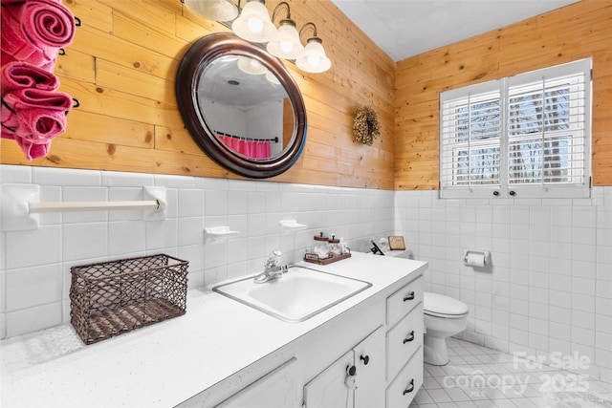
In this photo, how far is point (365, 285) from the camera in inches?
49.0

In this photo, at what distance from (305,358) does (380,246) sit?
1.66 meters

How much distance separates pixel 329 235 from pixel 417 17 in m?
1.85

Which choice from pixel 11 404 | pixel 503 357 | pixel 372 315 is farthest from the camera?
pixel 503 357

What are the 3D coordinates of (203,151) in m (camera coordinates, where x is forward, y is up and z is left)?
(1.23, 0.23, 0.45)

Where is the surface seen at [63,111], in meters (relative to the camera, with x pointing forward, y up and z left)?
(0.61, 0.20, 0.53)

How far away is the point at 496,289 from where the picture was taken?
229cm

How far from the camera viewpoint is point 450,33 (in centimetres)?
239

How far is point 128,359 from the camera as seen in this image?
0.67m

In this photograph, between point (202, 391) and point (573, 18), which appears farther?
point (573, 18)

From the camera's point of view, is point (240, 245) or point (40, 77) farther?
point (240, 245)

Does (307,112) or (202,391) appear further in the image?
(307,112)

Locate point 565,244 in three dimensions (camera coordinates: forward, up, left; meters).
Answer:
(2.03, -0.29, -1.88)

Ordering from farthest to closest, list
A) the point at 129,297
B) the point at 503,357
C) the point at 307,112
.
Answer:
the point at 503,357 > the point at 307,112 > the point at 129,297

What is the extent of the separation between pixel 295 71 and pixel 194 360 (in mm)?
1611

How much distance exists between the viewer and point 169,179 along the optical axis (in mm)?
1110

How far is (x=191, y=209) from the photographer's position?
1.17 metres

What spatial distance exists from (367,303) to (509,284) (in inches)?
71.4

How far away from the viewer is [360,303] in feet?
3.44

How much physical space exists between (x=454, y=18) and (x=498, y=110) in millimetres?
811

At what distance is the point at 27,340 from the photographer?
76 cm

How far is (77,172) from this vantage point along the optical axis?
0.89 metres

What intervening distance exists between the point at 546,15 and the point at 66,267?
3.27 metres
